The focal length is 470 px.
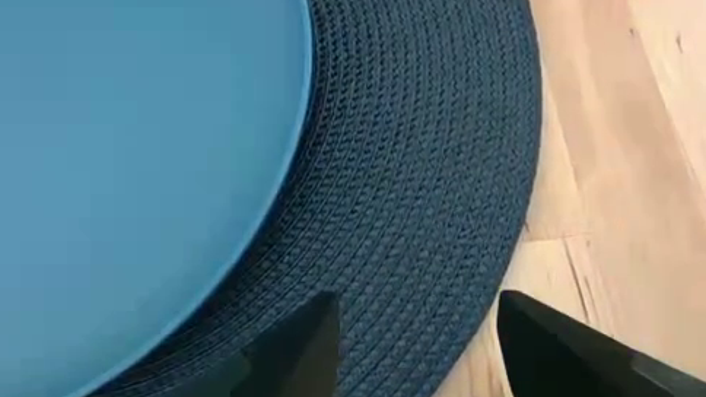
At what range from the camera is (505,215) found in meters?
0.17

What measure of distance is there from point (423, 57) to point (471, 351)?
119 millimetres

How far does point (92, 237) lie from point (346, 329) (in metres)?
0.10

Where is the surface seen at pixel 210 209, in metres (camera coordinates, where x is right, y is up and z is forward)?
(-0.052, -0.004, 0.176)

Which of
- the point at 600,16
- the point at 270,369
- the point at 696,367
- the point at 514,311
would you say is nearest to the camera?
the point at 270,369

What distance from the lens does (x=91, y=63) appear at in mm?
205

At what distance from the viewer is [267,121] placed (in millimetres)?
182

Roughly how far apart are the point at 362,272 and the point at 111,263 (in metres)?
0.09

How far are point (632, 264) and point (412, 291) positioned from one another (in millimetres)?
83

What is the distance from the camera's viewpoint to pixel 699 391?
0.190 ft

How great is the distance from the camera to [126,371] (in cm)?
15.6

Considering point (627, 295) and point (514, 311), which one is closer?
point (514, 311)

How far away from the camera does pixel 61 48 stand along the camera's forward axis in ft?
0.69

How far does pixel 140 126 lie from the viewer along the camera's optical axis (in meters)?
0.19

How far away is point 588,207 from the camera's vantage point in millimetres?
177

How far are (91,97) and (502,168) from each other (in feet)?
0.56

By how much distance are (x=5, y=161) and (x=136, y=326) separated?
9.3cm

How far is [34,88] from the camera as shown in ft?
0.67

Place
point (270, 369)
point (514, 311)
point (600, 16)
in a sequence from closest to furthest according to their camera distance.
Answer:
point (270, 369)
point (514, 311)
point (600, 16)

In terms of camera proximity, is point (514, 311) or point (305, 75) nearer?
point (514, 311)

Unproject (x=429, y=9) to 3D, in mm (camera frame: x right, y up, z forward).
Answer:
(33, 81, 206)

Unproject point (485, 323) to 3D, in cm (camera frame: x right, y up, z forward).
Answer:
(4.7, -4.5, 16.5)

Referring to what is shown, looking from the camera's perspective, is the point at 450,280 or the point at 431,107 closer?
the point at 450,280
